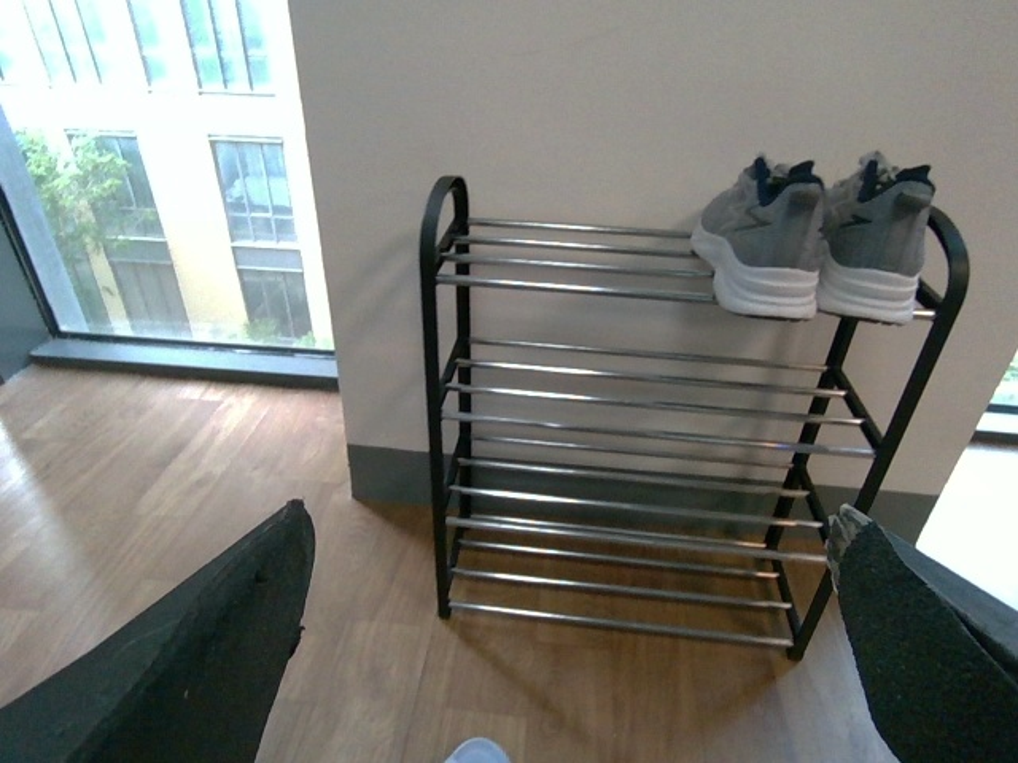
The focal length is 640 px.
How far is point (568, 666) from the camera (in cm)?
79.5
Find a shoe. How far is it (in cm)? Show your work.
Location: (757, 231)
Opposite edges: (751, 314), (763, 158)
Size in the image = sqrt((763 - 751)**2 + (314 - 158)**2) = 156 px
Actual size ~ 13.4 cm
Distance = focal length * actual size / size in the image = 640 * 13.4 / 156 = 55.0 cm
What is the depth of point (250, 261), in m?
1.35
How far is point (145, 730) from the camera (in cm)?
6.3
